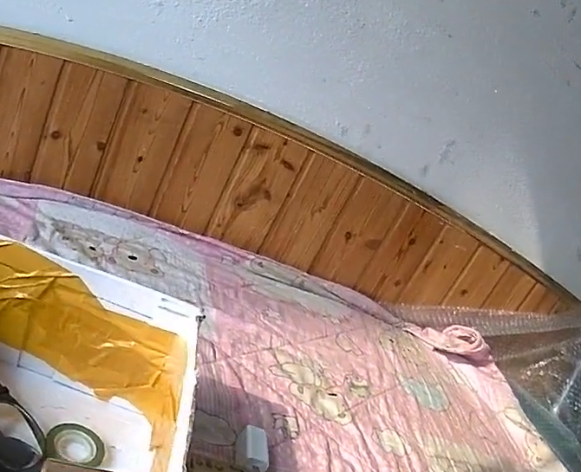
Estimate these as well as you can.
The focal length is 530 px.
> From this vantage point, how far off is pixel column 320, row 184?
around 32.8 inches
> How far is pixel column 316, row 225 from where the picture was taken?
around 34.0 inches
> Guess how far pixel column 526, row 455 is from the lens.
around 31.4 inches
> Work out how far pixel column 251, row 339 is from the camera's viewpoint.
around 25.6 inches
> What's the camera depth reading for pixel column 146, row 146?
around 29.3 inches
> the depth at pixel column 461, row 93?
around 32.5 inches
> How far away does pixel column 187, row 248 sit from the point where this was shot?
around 30.9 inches
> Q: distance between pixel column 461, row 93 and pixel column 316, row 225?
around 13.1 inches
